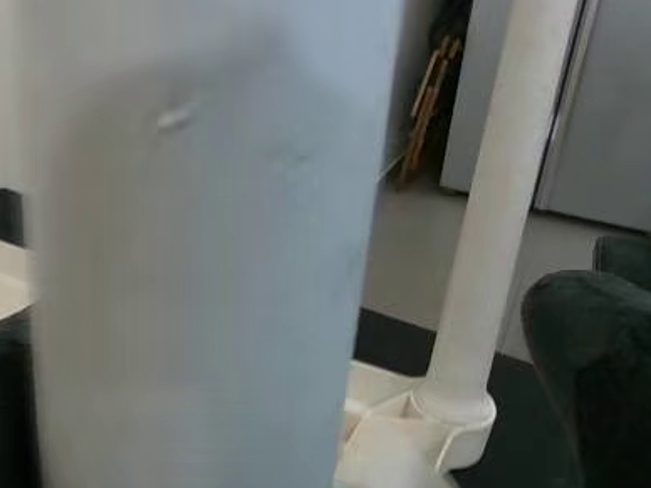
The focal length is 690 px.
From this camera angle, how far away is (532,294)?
10.0 cm

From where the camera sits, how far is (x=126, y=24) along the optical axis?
0.06 m

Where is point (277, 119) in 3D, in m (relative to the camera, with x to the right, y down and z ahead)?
(-0.004, -0.011, 0.061)

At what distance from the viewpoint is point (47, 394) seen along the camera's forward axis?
65 millimetres

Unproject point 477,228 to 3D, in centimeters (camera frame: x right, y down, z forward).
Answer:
(8.8, -0.9, 40.8)

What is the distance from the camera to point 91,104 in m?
0.06

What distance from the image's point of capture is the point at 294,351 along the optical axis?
0.06 meters

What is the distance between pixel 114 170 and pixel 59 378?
2.0 centimetres

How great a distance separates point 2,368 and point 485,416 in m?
0.42

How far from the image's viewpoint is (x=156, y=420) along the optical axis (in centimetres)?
6.0

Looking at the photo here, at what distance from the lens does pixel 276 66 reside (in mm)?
61

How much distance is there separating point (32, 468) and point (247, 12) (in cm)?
4.8

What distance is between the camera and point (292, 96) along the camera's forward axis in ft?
0.20

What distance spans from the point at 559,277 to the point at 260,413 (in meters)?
0.05

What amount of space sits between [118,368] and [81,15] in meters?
0.03

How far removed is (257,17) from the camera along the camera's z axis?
6.0cm

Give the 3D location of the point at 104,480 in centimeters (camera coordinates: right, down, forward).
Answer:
(-2.1, 2.2, 6.3)

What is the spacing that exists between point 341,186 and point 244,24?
17 mm
